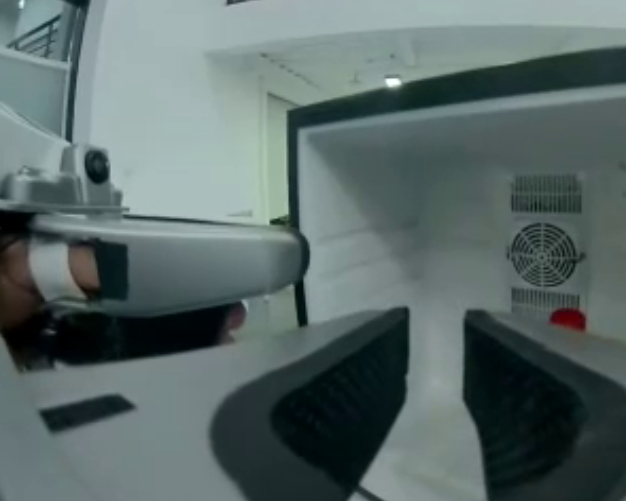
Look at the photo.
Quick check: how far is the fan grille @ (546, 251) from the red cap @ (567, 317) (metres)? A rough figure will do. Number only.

0.1

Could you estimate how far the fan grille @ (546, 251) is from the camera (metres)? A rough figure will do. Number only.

0.3

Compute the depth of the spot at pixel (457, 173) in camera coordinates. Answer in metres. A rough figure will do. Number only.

0.4

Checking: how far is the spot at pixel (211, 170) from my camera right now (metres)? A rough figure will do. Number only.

3.4

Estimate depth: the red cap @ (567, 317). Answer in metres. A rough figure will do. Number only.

0.2

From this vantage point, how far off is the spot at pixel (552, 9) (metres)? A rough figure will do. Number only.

1.6

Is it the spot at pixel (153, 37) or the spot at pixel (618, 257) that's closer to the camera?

spot at pixel (618, 257)

